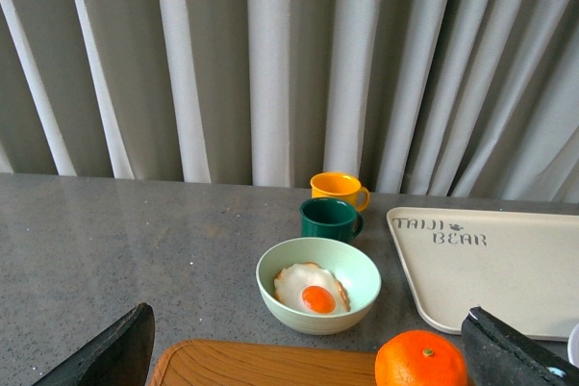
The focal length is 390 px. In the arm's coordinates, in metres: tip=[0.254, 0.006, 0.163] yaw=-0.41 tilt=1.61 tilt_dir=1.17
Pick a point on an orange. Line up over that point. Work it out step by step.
Orange: at (422, 378)
Going straight down, the gripper lands: below the picture
Gap right in the picture: about 0.108 m
Gap up in the picture: about 0.122 m
Picture right, in the arm's axes = (cos(yaw), sin(yaw)) = (cos(-0.41), sin(-0.41)) = (0.917, -0.399)
Picture up, in the arm's axes = (-sin(yaw), cos(yaw)) = (0.399, 0.917)
Move = gap right * picture right + gap up * picture up = 0.108 * (0.917, -0.399) + 0.122 * (0.399, 0.917) = (0.148, 0.069) m
New position = tip + move = (0.254, 0.006) + (0.148, 0.069) = (0.402, 0.075) m
Length of the move = sqrt(0.148^2 + 0.069^2) = 0.163 m
Already lined up (within 0.02 m)? 0.163 >= 0.02, so no
